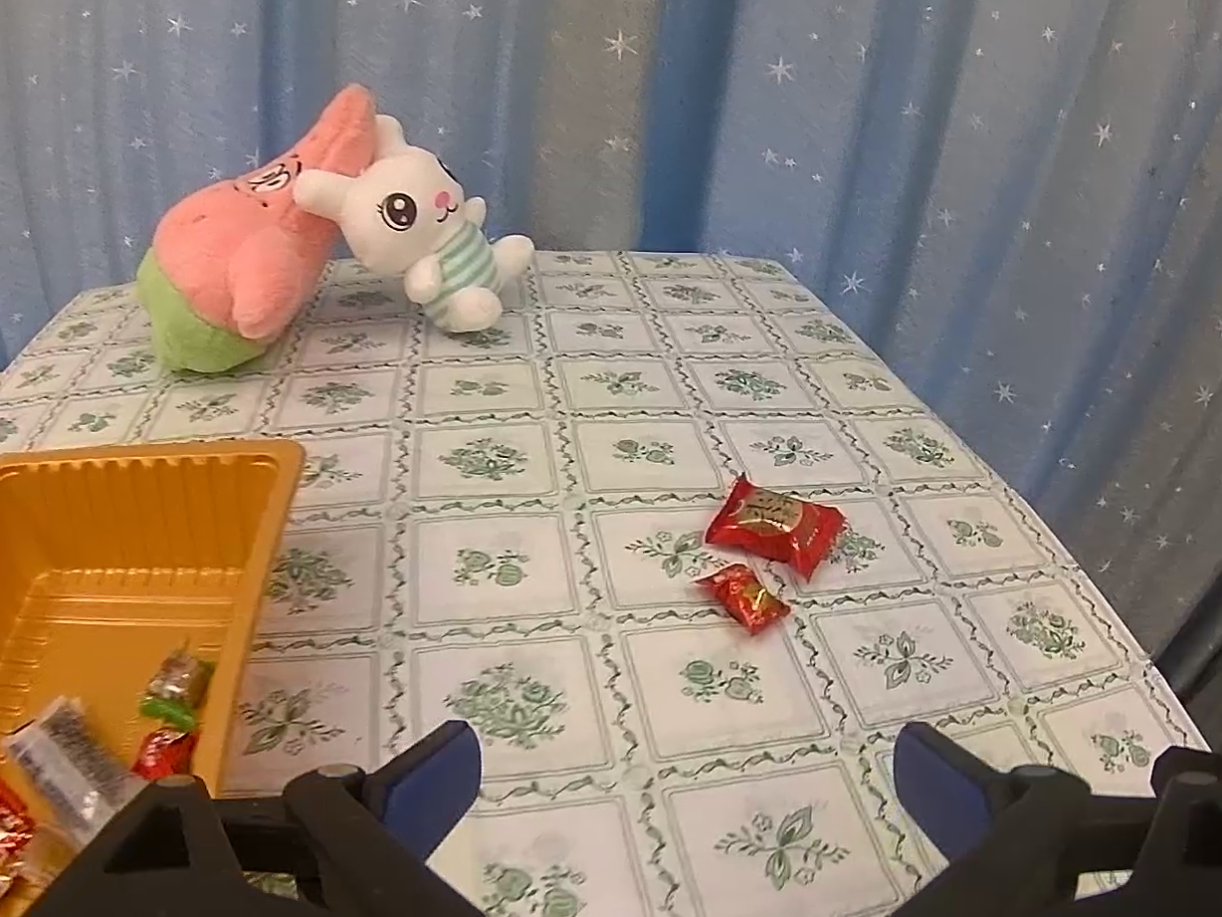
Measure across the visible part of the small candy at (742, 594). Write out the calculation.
True size ~ 3.9 cm
Opposite edges: (718, 570), (772, 624)
Apparent size = sqrt((772 - 718)**2 + (624 - 570)**2) = 76 px
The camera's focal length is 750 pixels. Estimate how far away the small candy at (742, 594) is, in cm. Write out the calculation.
Distance from the camera = focal length * true size / apparent size = 750 * 3.9 / 76 = 38.5 cm
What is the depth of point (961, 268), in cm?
83.6
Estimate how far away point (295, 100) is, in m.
0.70
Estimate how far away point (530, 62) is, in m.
0.66
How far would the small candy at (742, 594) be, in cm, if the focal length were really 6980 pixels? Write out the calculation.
Distance from the camera = focal length * true size / apparent size = 6980 * 3.9 / 76 = 358.2 cm
